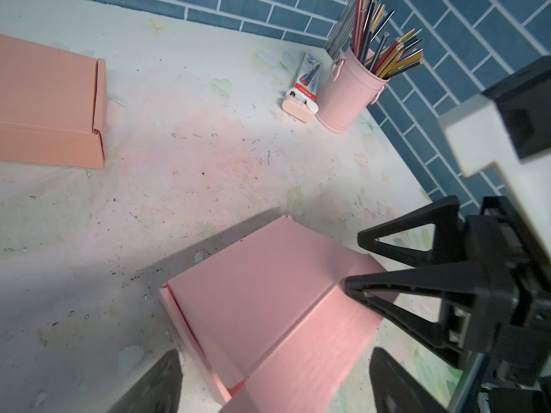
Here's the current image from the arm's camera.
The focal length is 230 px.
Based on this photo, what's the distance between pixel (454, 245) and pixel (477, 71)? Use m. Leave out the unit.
0.51
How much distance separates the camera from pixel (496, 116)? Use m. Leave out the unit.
0.11
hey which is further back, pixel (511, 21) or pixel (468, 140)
pixel (511, 21)
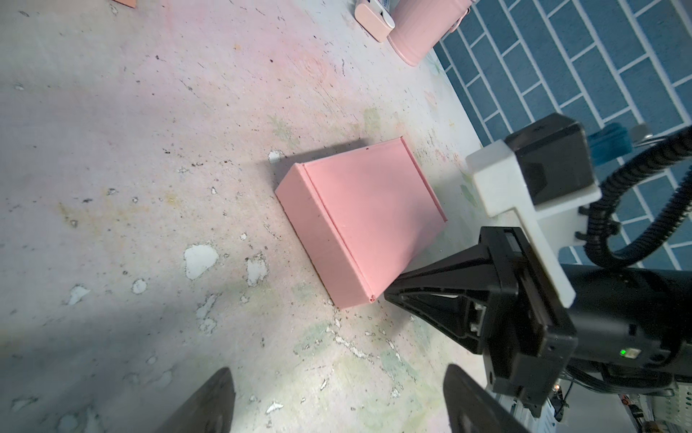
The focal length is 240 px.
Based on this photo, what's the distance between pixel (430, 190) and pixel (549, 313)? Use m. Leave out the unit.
0.16
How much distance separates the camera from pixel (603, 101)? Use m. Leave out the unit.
0.47
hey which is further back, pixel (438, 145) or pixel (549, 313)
pixel (438, 145)
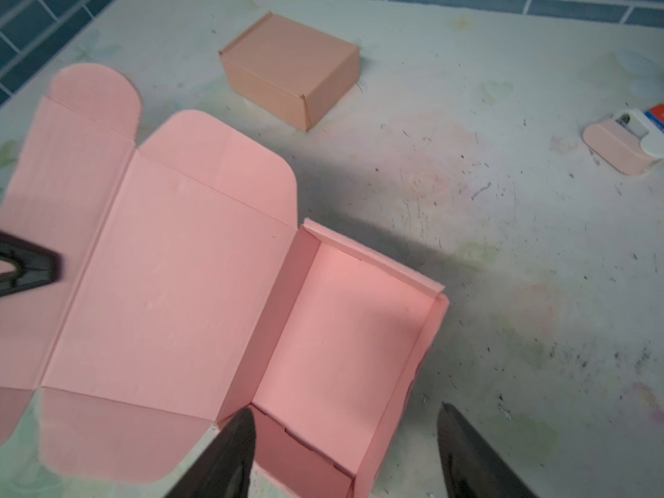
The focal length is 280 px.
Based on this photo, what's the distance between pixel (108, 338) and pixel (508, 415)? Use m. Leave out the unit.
0.28
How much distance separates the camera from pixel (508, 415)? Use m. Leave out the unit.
0.21
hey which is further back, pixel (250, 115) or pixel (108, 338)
pixel (250, 115)
